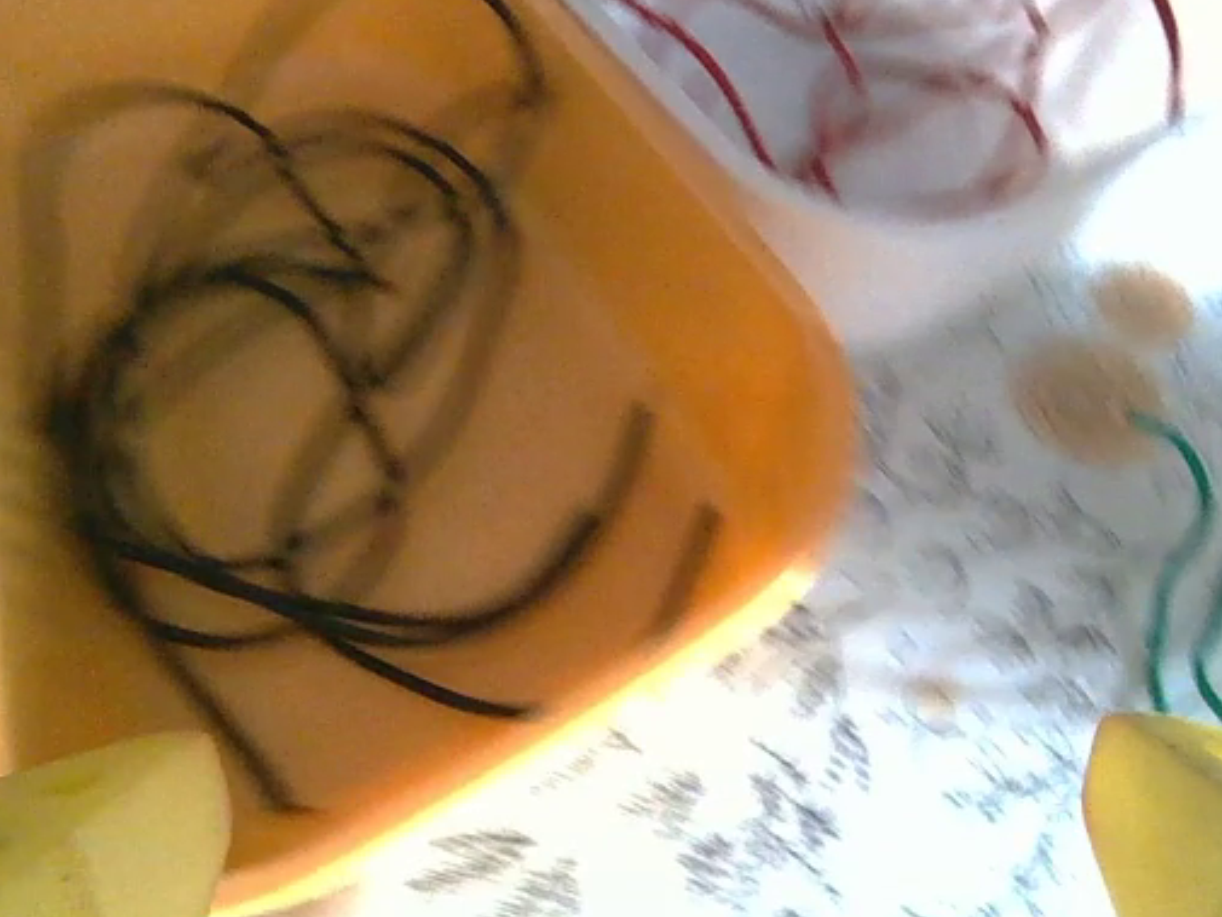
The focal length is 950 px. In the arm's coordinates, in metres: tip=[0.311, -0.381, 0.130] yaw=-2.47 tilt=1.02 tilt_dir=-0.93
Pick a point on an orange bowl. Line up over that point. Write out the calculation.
Orange bowl: pixel (782, 366)
Where the gripper would land: (629, 898)
Gap right in the image ≈ 0.029 m
Gap up in the image ≈ 0.088 m
Image right, in the arm's axes = (cos(yaw), sin(yaw)) = (cos(-2.47), sin(-2.47)) = (-0.783, -0.622)
Image up, in the arm's axes = (-sin(yaw), cos(yaw)) = (0.622, -0.783)
Move = gap right * image right + gap up * image up = 0.029 * (-0.783, -0.622) + 0.088 * (0.622, -0.783) = (0.032, -0.087) m
Target = tip + move = (0.311, -0.381) + (0.032, -0.087) = (0.343, -0.468) m
Distance to move = sqrt(0.032^2 + (-0.087)^2) = 0.093 m
Lined up before moving (within 0.02 m)? 0.093 >= 0.02, so no
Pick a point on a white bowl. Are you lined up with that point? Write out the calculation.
White bowl: pixel (990, 245)
Where the gripper would land: (629, 898)
Gap right in the image ≈ 0.078 m
Gap up in the image ≈ 0.121 m
Image right, in the arm's axes = (cos(yaw), sin(yaw)) = (cos(-2.47), sin(-2.47)) = (-0.783, -0.622)
Image up, in the arm's axes = (-sin(yaw), cos(yaw)) = (0.622, -0.783)
Move = gap right * image right + gap up * image up = 0.078 * (-0.783, -0.622) + 0.121 * (0.622, -0.783) = (0.014, -0.143) m
Target = tip + move = (0.311, -0.381) + (0.014, -0.143) = (0.325, -0.524) m
Distance to move = sqrt(0.014^2 + (-0.143)^2) = 0.144 m
Lined up (within 0.02 m)? 0.144 >= 0.02, so no
